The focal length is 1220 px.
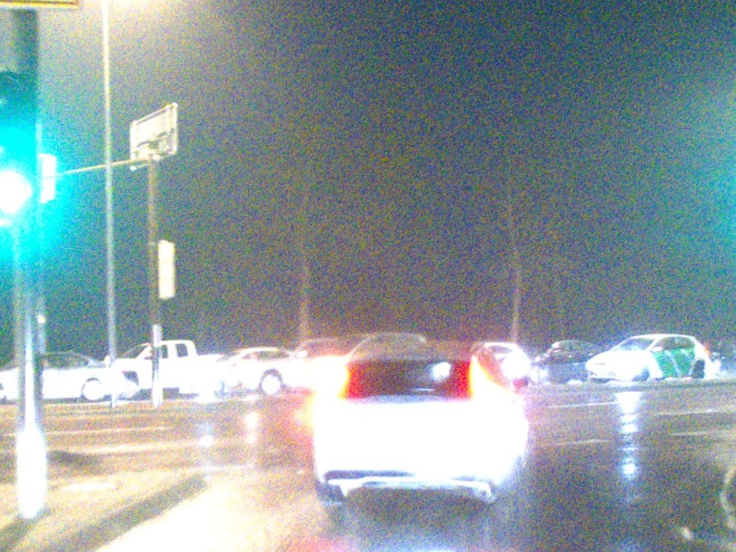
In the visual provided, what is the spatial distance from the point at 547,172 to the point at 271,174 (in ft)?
81.1

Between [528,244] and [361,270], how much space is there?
1223cm

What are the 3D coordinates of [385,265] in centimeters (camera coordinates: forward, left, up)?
(6182, -87, 50)

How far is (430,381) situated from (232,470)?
4.78m

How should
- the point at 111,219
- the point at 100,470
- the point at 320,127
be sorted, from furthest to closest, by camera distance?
1. the point at 320,127
2. the point at 111,219
3. the point at 100,470

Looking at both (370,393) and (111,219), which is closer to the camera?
(370,393)

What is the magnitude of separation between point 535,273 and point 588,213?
1220cm

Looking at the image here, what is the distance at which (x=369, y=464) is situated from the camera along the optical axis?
10.0m

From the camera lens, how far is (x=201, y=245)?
5845 centimetres

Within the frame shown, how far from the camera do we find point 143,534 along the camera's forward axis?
950cm

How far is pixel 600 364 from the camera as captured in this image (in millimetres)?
37176

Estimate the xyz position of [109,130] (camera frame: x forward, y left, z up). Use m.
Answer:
(25.40, 5.41, 2.92)

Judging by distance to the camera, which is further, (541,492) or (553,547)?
(541,492)

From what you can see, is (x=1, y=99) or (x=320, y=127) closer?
(x=1, y=99)

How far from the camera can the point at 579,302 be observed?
65136mm

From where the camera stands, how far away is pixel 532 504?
36.7 feet

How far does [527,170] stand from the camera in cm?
5293

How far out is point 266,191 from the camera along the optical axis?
4578cm

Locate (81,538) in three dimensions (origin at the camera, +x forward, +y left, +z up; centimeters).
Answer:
(873, 209, -183)

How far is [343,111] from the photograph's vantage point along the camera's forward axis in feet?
156

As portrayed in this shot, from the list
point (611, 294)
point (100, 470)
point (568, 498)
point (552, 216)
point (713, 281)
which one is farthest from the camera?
point (611, 294)

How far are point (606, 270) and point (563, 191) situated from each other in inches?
280

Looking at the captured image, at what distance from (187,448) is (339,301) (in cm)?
4340
